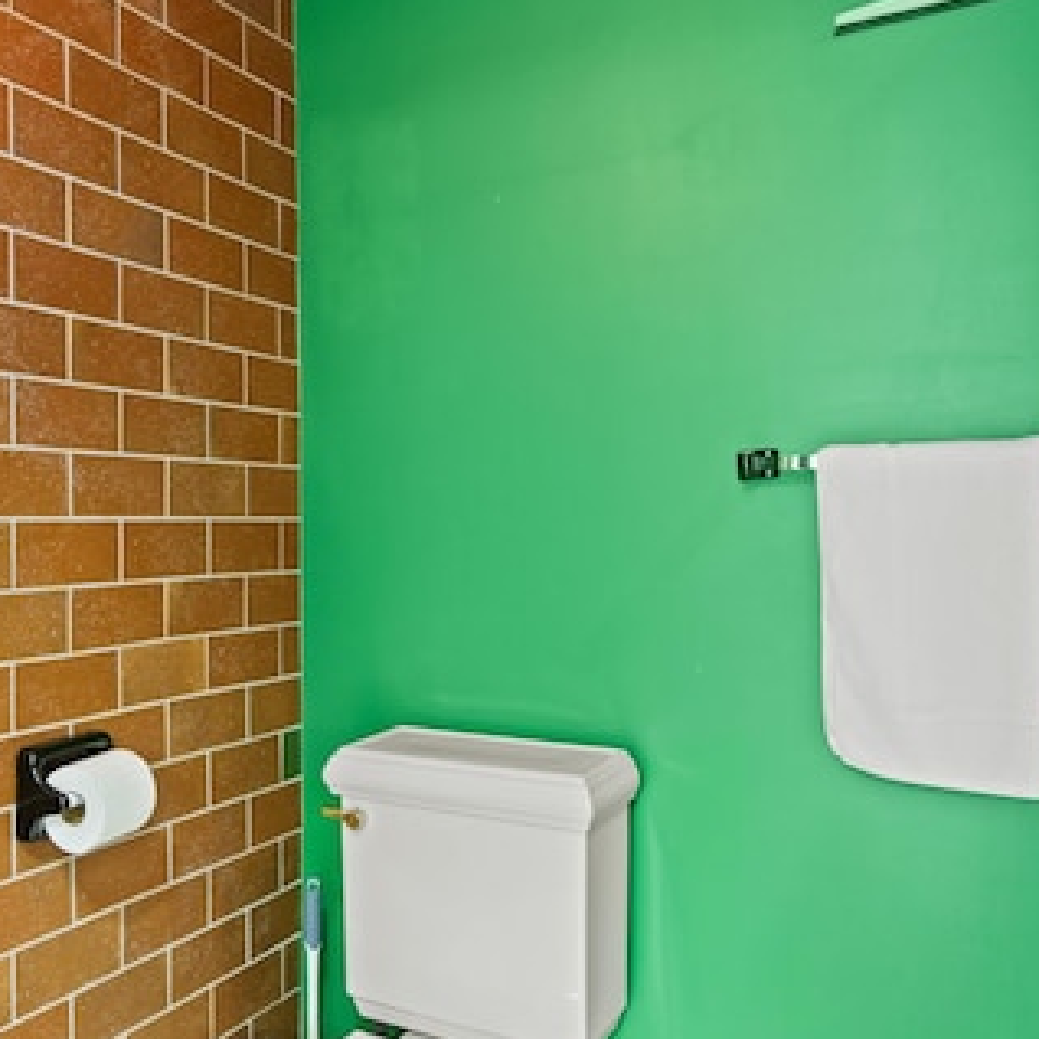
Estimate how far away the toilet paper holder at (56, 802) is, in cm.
157.1
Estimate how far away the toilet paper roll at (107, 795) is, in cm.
158.7
